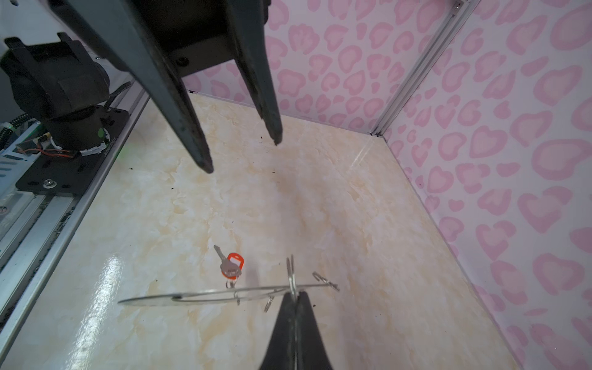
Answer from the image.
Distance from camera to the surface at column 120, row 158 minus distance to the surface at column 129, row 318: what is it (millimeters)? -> Around 121 millimeters.
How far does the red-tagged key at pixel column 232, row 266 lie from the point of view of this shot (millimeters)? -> Around 313 millimeters.
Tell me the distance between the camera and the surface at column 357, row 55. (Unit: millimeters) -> Around 618 millimeters.
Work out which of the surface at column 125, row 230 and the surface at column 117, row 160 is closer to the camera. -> The surface at column 125, row 230.
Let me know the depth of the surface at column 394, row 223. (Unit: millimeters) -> Around 489 millimeters.
